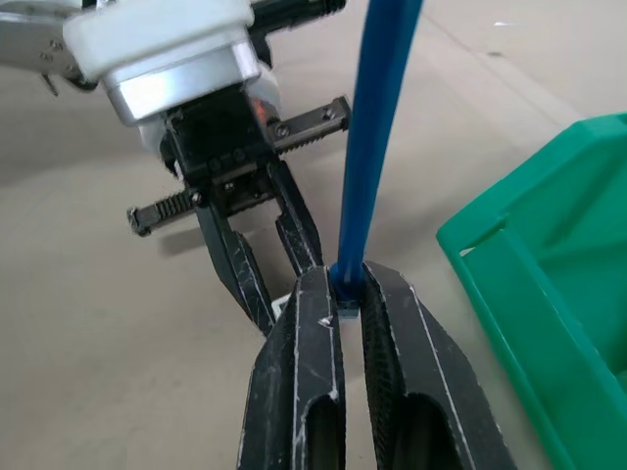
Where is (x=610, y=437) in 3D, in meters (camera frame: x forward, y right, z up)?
(0.110, 0.085, -0.057)

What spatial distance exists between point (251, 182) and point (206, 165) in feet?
0.086

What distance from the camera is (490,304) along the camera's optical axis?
0.143m

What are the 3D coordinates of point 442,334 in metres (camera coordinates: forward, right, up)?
(0.069, 0.023, -0.017)

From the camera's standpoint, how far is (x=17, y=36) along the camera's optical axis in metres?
0.174

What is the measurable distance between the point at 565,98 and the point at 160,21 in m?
0.256

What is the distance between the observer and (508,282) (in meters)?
0.139

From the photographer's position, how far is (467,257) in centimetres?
15.0

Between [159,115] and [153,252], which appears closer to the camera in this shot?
[159,115]

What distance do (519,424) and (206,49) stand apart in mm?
168

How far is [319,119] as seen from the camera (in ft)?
0.543

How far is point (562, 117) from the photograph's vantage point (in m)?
0.240

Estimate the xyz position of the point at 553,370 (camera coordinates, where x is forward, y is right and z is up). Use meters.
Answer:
(0.125, 0.078, -0.043)

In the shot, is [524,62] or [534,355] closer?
[534,355]

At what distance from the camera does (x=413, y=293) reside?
0.079 metres

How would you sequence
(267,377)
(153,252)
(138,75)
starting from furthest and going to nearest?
(153,252)
(138,75)
(267,377)

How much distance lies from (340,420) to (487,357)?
0.121 meters

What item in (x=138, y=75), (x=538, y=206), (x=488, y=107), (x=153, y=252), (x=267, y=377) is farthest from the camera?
(x=488, y=107)

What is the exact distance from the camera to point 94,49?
0.098 meters

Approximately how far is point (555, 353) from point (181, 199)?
6.13 inches

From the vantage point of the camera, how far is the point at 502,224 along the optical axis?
13.9 centimetres

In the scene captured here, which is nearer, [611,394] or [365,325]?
[365,325]

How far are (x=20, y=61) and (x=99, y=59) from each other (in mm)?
132
